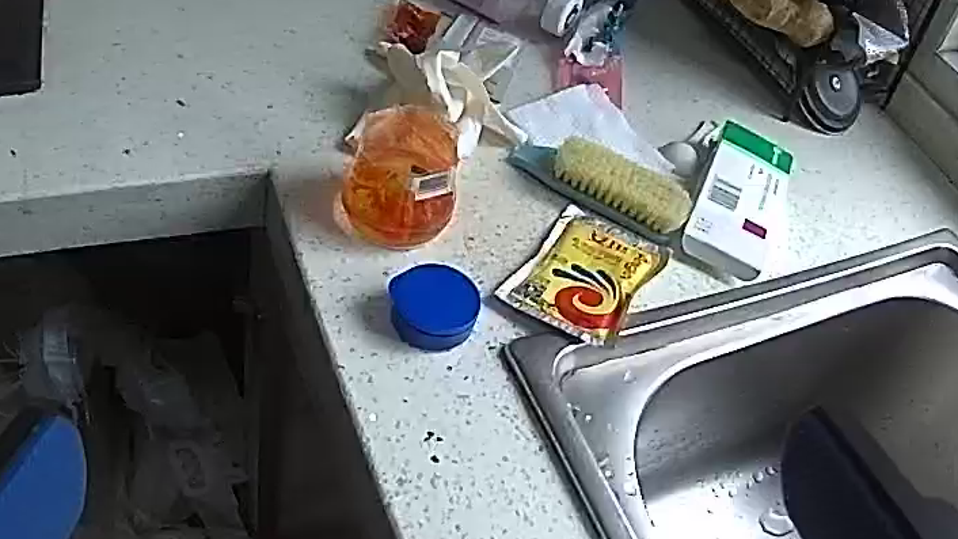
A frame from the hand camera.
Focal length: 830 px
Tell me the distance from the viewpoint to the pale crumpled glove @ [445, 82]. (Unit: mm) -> 526 mm from the camera.
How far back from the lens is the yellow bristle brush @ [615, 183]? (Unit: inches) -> It's roughly 19.4 in from the lens.
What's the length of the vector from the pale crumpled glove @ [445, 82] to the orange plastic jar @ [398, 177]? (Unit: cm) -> That's roughly 12.2 cm.
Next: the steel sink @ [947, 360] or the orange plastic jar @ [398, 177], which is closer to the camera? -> That's the orange plastic jar.
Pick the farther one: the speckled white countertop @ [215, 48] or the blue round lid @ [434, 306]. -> The speckled white countertop sits farther back.
